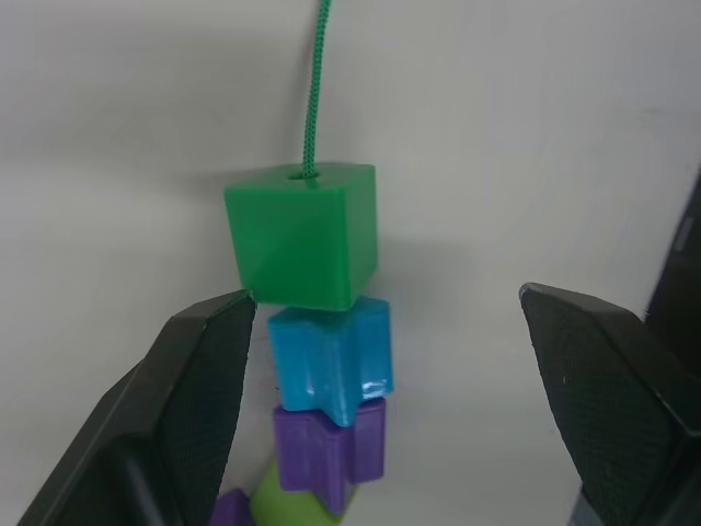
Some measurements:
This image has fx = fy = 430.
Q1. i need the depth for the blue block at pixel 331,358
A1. 118 mm

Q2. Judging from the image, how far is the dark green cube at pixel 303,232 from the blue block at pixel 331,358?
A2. 41 mm

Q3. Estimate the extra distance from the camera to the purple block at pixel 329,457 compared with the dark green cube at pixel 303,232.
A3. 31 mm

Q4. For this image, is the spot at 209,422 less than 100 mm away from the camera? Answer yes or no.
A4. yes

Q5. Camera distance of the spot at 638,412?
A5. 62 mm

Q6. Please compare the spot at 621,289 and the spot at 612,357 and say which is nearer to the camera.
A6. the spot at 612,357

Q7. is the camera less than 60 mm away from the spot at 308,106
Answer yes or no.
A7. no

